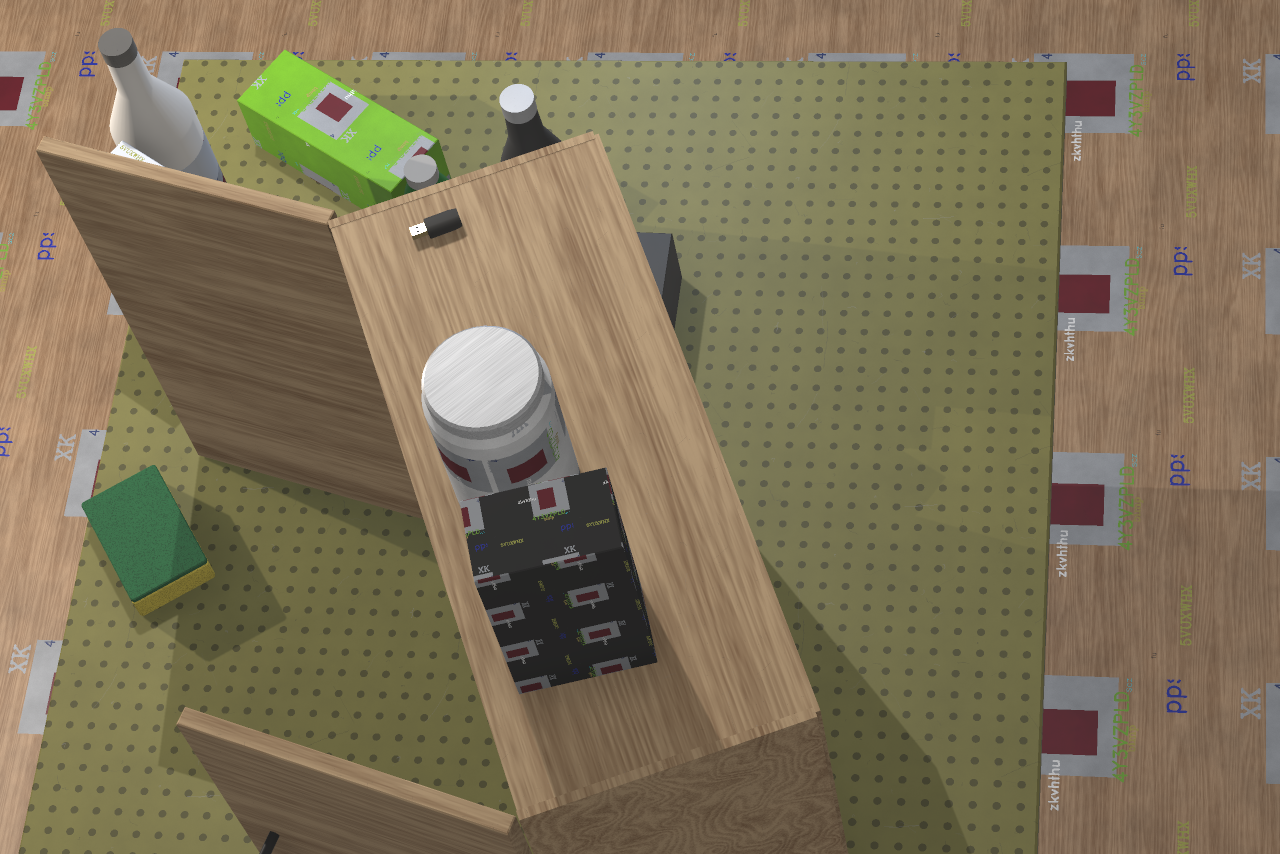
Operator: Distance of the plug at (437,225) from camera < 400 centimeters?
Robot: yep
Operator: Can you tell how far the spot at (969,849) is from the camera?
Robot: about 245 centimeters
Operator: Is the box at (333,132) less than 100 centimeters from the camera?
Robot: nope
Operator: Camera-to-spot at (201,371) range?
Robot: about 256 centimeters
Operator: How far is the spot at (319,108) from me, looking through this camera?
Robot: about 281 centimeters
